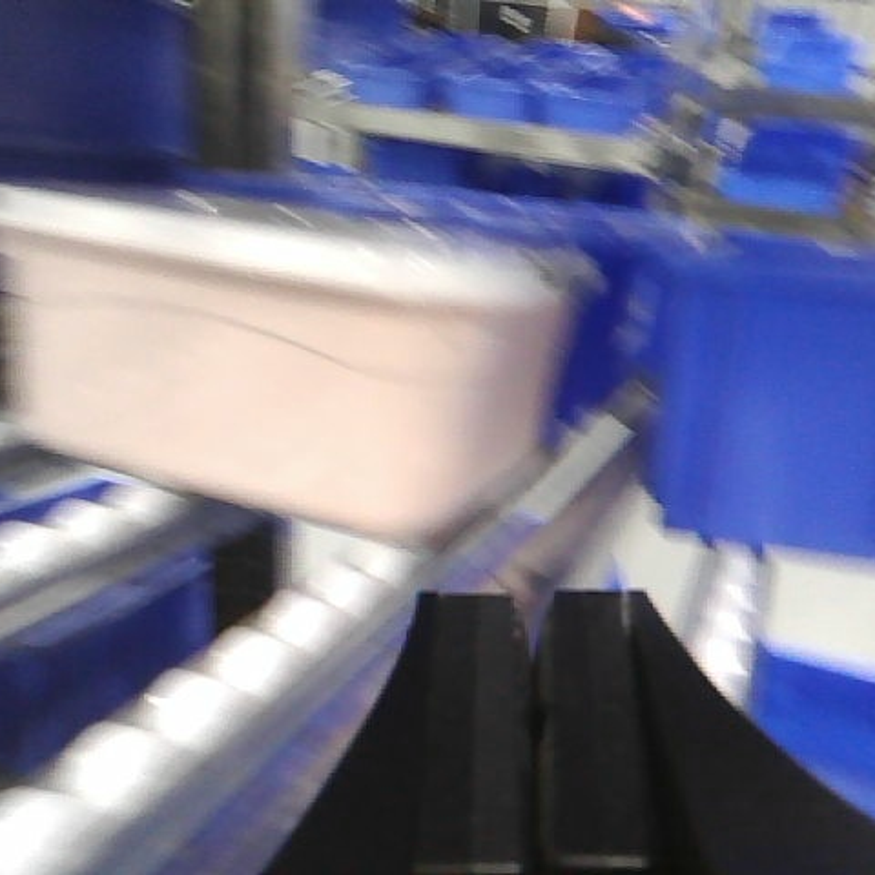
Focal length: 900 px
In the real world, the longest dimension of the white bin at pixel x=352, y=381 is about 30.2 cm.
